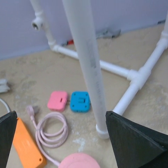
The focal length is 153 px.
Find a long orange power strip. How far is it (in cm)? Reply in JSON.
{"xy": [25, 147], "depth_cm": 38.9}
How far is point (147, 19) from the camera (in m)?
0.592
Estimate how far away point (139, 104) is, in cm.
40.7
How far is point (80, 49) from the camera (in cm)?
17.1
